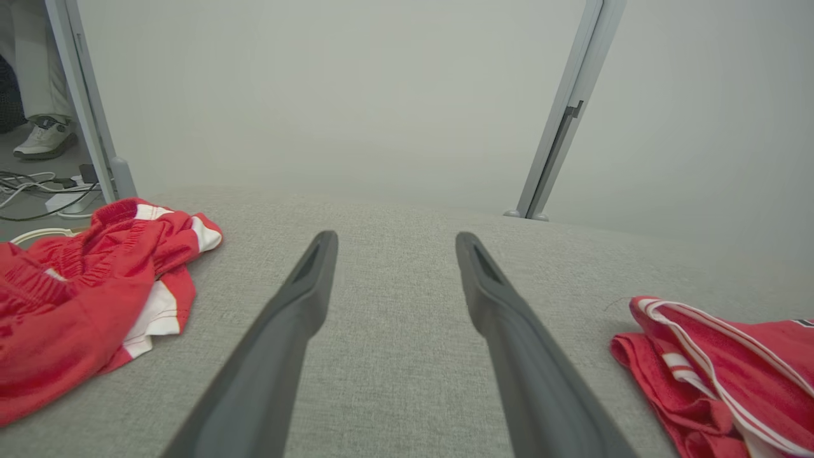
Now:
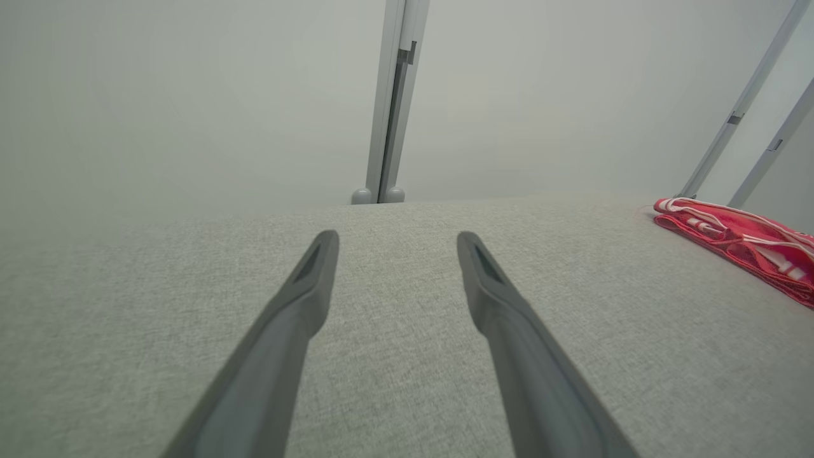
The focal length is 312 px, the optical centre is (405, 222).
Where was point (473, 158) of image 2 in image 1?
[619, 199]
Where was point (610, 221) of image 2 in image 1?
[739, 268]
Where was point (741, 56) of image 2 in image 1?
out of view
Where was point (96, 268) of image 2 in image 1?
[404, 220]
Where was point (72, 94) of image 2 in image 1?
[352, 123]
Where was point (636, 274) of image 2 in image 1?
[741, 301]
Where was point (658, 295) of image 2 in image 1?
[752, 316]
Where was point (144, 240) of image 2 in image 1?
[418, 212]
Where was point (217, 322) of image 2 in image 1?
hidden
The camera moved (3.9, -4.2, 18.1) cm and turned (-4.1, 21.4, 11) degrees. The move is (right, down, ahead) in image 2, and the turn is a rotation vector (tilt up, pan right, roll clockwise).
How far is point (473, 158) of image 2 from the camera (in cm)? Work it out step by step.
Same point in image 1: (619, 199)
Lens distortion: small
Corrected for the turn = (619, 199) rotated by (4.1, -21.4, -11) degrees = (470, 157)
Shift in x = 470 - 473 = -3 px, too small to triangulate
Estimated depth ≈ 65.3 cm
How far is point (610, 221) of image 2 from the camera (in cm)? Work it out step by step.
Same point in image 1: (739, 268)
Lens distortion: too large to triangulate
Estimated depth ≈ 34.7 cm
